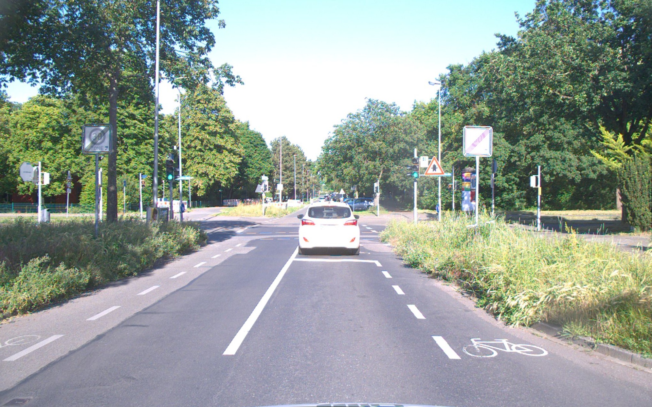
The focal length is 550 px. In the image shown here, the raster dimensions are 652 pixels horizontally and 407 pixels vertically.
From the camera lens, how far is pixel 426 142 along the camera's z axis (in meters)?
66.7

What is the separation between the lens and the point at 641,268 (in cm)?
718

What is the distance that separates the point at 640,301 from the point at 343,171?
49731 mm

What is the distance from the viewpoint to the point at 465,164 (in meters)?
60.8

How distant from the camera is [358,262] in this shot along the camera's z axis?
1415 cm

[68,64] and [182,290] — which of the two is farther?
[68,64]

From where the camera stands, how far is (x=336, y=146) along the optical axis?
2255 inches

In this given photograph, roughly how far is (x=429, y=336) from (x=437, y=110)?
202 ft

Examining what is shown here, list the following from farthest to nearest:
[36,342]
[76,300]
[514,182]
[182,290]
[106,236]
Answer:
[514,182]
[106,236]
[182,290]
[76,300]
[36,342]

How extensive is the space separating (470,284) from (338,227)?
221 inches

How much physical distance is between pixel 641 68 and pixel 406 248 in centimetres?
1641

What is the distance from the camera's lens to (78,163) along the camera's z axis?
2401 inches

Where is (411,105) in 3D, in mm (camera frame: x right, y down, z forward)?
(10010, -11285, 68311)

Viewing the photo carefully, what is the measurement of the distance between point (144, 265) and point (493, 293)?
7971 millimetres

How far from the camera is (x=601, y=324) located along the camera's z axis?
6.07 meters

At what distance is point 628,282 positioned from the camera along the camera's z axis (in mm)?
6149

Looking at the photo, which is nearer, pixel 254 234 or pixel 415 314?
pixel 415 314

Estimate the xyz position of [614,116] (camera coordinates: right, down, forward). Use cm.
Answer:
(1471, -417, 2848)

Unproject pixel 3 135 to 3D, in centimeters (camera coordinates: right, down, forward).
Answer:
(-4125, -772, 6900)

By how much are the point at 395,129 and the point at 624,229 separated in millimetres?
33355

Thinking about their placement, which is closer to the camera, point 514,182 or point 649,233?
point 649,233

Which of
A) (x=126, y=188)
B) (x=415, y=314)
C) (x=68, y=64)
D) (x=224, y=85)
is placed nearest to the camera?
(x=415, y=314)

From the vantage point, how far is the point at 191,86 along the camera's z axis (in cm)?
2041
